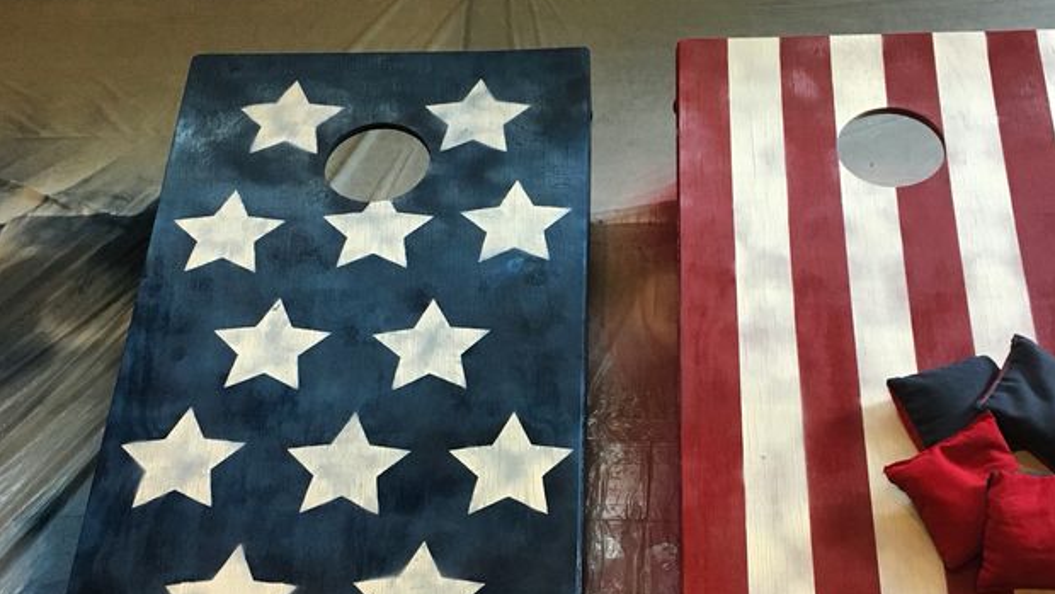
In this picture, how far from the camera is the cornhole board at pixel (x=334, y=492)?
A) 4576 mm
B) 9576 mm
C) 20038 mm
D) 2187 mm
D
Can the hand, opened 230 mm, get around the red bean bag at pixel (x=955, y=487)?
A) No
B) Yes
B
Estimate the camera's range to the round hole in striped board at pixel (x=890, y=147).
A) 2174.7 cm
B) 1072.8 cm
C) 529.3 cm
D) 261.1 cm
D
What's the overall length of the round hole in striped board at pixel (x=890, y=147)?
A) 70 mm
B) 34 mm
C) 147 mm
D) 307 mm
C
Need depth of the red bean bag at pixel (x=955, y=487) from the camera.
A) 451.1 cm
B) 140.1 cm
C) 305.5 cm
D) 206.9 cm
D
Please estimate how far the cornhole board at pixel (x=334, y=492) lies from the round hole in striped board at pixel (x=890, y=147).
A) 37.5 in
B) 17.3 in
A
